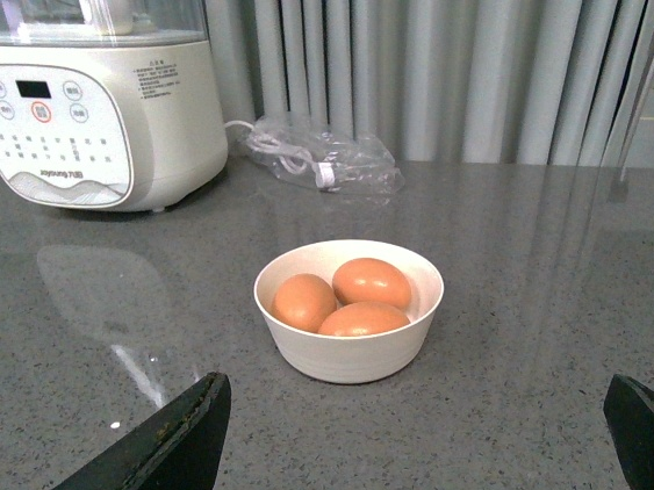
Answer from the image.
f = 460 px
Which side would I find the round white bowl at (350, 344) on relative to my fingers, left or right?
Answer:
left
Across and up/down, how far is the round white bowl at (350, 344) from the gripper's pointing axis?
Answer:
left by 2.0 cm, down by 8.2 cm
